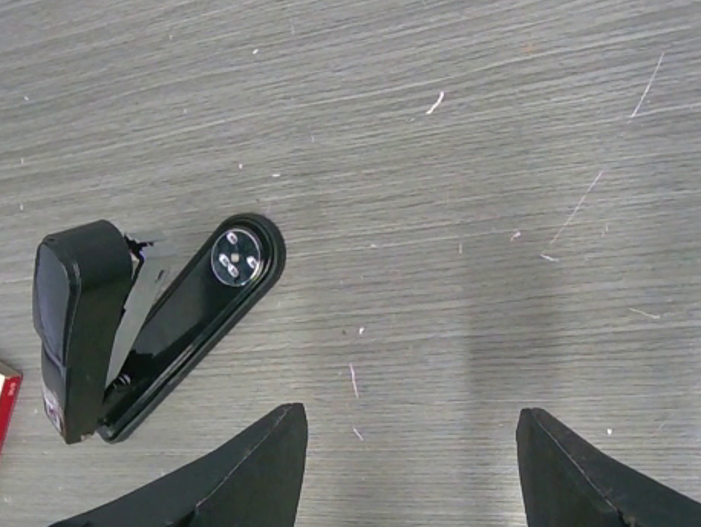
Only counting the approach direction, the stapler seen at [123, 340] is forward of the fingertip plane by 0.097 m.
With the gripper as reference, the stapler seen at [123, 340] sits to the left.
